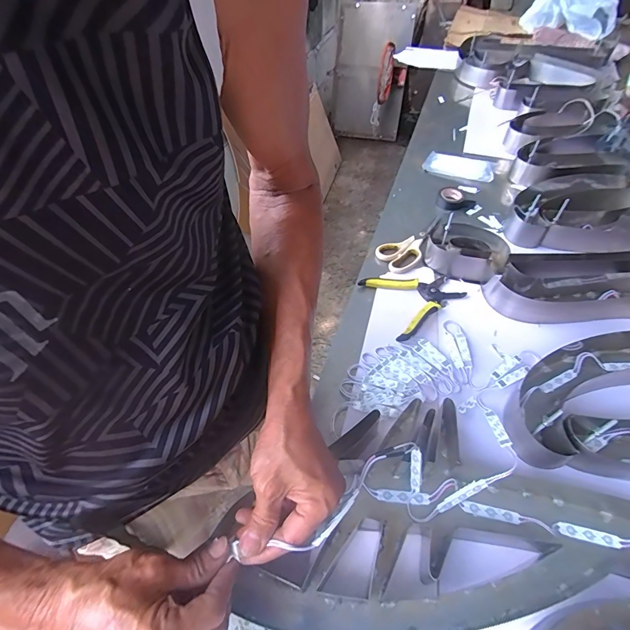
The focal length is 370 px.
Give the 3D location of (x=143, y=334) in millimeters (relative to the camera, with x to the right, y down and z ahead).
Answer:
(-114, 13, 247)

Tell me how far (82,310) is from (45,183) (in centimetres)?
7.7

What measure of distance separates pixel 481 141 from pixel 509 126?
13.2cm

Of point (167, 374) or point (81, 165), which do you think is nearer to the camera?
point (81, 165)

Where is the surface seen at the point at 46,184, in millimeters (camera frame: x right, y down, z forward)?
(-110, -53, 152)

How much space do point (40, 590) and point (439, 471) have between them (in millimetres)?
386

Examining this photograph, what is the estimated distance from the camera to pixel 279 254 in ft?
1.197

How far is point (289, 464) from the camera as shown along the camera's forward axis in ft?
0.983

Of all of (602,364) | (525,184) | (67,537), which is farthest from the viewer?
(525,184)

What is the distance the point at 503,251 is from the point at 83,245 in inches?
25.60

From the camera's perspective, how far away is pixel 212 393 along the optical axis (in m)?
0.292

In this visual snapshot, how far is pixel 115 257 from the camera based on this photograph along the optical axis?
0.195 meters

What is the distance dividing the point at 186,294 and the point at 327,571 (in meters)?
0.324

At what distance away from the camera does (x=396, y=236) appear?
0.738 metres

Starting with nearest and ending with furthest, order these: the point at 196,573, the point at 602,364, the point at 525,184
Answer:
the point at 196,573 < the point at 602,364 < the point at 525,184

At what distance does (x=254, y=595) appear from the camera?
377 mm

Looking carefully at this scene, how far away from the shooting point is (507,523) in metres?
0.406

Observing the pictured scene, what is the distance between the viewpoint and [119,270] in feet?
0.663

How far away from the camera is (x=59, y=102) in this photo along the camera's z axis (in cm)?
13.7

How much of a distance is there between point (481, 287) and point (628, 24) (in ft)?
7.534

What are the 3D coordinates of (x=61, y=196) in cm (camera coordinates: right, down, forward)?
(-10.8, -5.1, 15.8)

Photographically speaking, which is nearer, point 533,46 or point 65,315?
point 65,315
